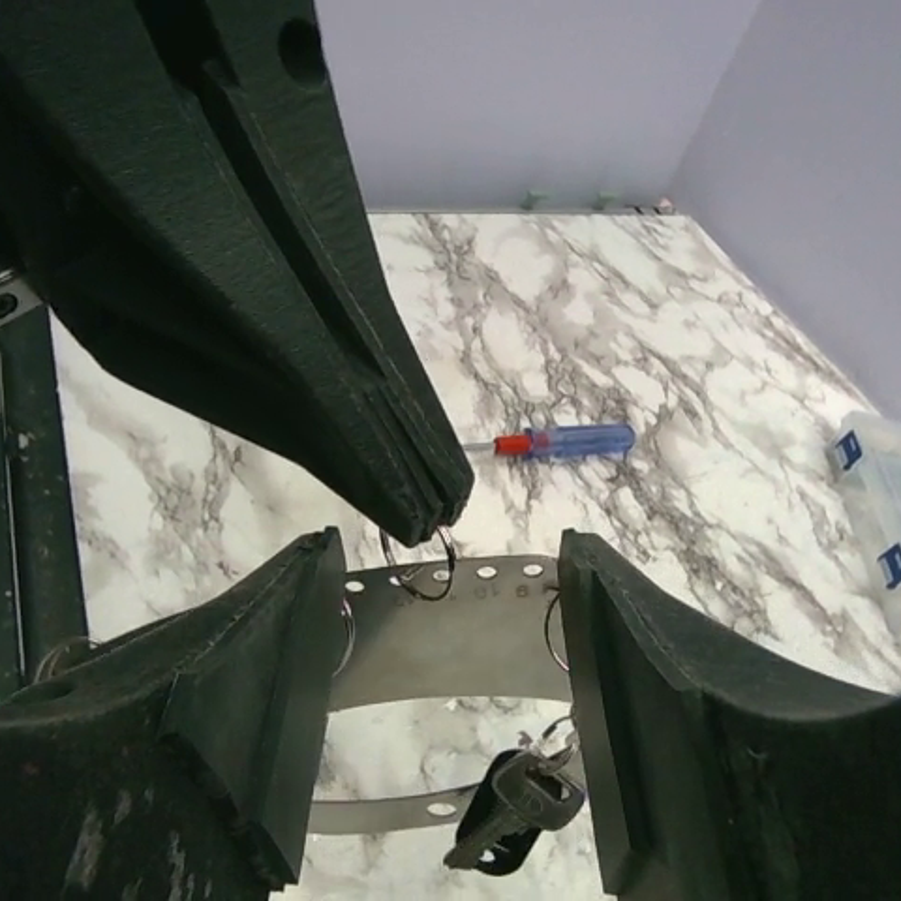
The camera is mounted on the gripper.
Should the photographer's focus distance for the black-tag key at [522, 802] be set nearer or farther compared with that for the red-and-blue screwdriver at [560, 442]?
A. farther B. nearer
Answer: B
Using a camera frame where z increases straight out from the lens, is the z value of the red-and-blue screwdriver at [560, 442] larger than that of the black-tag key at [522, 802]?
A. yes B. no
Answer: A
In a NumPy image array indexed as img[row, col] with row 0 at the top, is the row index of the red-and-blue screwdriver at [560, 442] smaller than that of the black-tag key at [522, 802]?
A. yes B. no
Answer: A
If you push the red-and-blue screwdriver at [560, 442] sideways from its right side, as seen from the camera, does it move away from the gripper or toward the gripper?
A. toward the gripper B. away from the gripper
Answer: A
